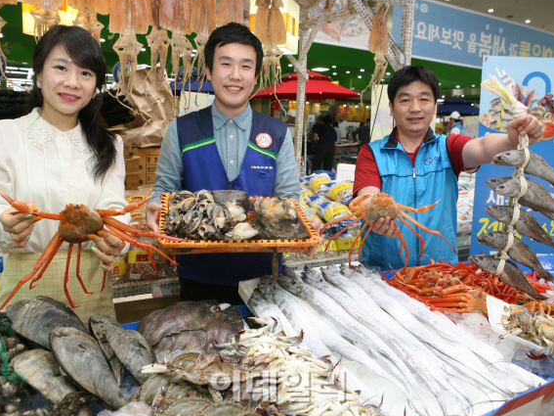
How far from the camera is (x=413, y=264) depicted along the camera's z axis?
2028 millimetres

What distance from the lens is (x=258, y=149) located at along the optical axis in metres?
1.84

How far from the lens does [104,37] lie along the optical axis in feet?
23.5

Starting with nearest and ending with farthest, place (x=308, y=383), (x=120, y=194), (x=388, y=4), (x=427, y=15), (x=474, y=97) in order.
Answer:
(x=308, y=383) < (x=120, y=194) < (x=388, y=4) < (x=427, y=15) < (x=474, y=97)

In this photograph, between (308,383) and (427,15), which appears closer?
(308,383)

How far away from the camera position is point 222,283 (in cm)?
190

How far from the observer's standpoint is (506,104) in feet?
5.08

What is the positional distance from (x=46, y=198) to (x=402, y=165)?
166 centimetres

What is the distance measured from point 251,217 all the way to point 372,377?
71cm

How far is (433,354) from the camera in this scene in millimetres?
1138

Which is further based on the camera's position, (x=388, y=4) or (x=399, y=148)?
(x=388, y=4)

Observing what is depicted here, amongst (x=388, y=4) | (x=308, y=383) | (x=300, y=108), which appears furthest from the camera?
(x=300, y=108)

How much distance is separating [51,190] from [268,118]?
38.9 inches

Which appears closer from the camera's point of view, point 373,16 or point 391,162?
point 391,162

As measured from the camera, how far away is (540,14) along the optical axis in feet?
32.5

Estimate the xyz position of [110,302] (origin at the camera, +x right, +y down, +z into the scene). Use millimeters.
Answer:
(-752, 429, 1727)

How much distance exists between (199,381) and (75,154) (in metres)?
1.05

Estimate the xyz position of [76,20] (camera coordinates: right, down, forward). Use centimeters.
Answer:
(-116, -109, 220)

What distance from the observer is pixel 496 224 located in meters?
2.91

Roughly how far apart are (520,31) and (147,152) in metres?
8.17

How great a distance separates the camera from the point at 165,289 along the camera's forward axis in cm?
222

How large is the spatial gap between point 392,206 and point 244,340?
76 cm

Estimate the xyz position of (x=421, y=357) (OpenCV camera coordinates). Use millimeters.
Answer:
(421, 435, 1110)
